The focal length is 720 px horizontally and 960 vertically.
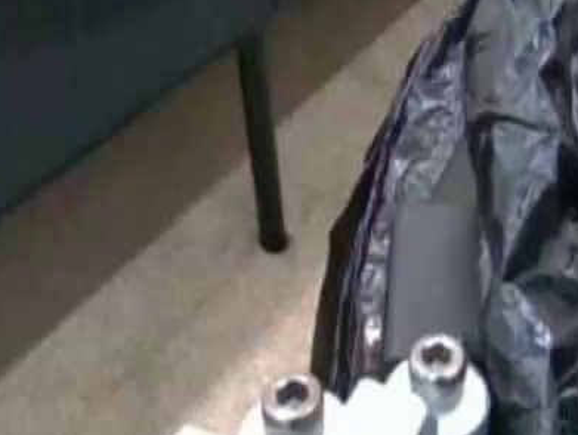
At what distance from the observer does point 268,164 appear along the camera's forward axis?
67.0 centimetres

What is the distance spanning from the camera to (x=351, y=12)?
0.96 meters

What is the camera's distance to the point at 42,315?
2.227ft

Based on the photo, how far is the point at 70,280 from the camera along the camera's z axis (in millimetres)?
700

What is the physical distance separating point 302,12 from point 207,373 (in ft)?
1.49

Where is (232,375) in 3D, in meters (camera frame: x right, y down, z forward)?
(-0.043, 0.097, 0.625)

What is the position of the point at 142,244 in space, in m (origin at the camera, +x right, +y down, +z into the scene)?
(-0.132, 0.018, 0.723)

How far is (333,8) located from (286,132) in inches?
8.41

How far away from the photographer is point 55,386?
0.63 metres

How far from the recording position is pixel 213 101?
85.3cm

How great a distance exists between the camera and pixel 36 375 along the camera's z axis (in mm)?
641

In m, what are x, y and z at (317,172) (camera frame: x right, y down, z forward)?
(0.032, -0.036, 0.769)

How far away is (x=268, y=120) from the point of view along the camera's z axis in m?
0.65

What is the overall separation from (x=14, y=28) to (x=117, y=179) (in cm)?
37.1

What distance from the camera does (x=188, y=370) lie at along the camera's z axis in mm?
631
